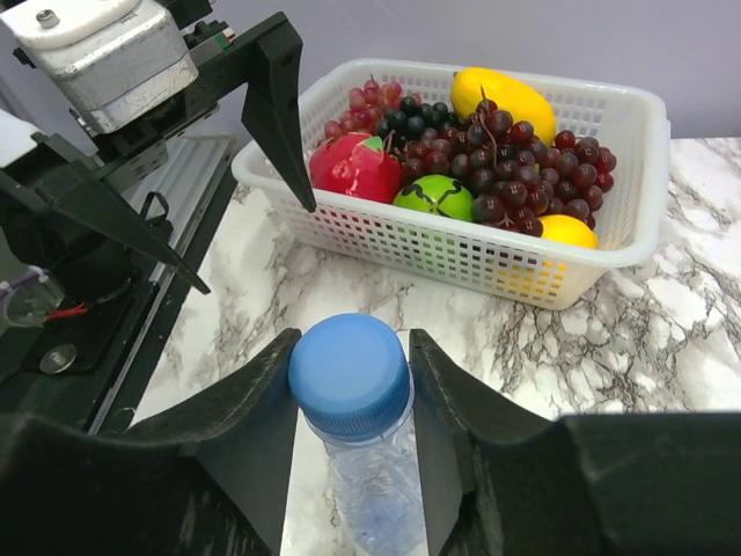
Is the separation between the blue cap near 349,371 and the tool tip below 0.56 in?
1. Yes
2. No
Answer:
2
